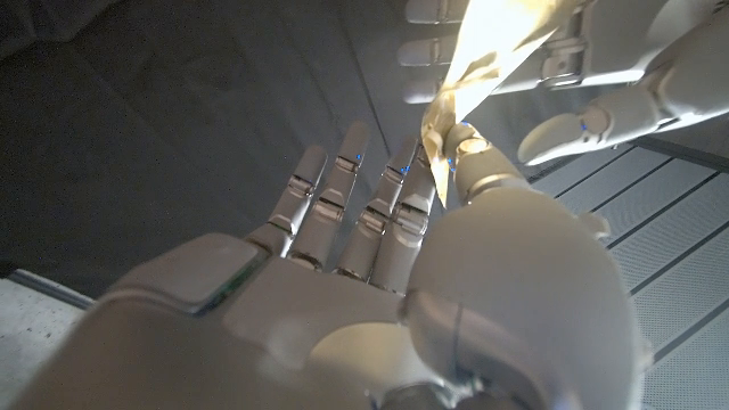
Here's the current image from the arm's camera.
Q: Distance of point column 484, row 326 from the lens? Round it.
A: approx. 5 cm
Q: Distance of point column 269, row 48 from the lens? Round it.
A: approx. 45 cm
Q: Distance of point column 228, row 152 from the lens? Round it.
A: approx. 51 cm
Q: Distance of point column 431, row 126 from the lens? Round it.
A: approx. 12 cm
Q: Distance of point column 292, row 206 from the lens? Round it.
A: approx. 13 cm
